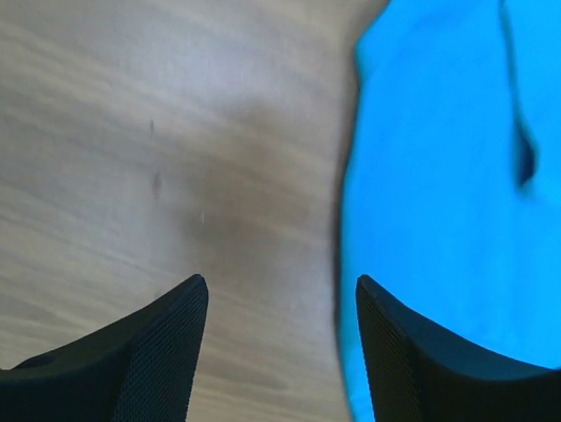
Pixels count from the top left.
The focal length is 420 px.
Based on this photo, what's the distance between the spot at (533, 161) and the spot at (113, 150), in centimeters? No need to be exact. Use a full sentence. The estimated distance from the spot at (113, 150) to the spot at (533, 161) is 21 cm.
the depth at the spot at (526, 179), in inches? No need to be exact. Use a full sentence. The spot at (526, 179) has a depth from the camera of 8 in.
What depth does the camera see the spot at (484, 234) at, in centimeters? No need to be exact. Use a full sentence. Seen from the camera, the spot at (484, 234) lies at a depth of 21 cm.
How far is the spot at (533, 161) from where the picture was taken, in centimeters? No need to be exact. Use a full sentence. The range from the camera to the spot at (533, 161) is 21 cm.
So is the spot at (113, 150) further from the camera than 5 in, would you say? yes
